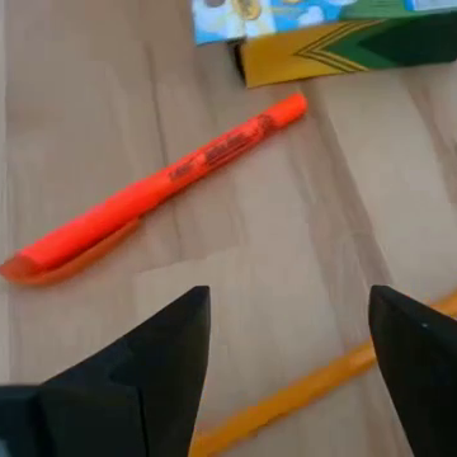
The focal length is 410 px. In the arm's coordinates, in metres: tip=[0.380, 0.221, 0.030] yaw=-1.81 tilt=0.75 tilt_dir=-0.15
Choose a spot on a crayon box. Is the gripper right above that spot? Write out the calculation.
Crayon box: at (351, 29)
Spot straight below the gripper: (287, 323)
Gap right in the image ≈ 0.029 m
Gap up in the image ≈ 0.112 m
Image right, in the arm's axes = (cos(yaw), sin(yaw)) = (cos(-1.81), sin(-1.81)) = (-0.237, -0.972)
Image up, in the arm's axes = (-sin(yaw), cos(yaw)) = (0.972, -0.237)
Move = gap right × image right + gap up × image up = 0.029 × (-0.237, -0.972) + 0.112 × (0.972, -0.237) = (0.102, -0.055) m
Goal = tip + move = (0.380, 0.221) + (0.102, -0.055) = (0.482, 0.166) m
Length of the move = √(0.102² + (-0.055)²) = 0.116 m
Lined up (within 0.02 m)? 0.116 ≥ 0.02, so no
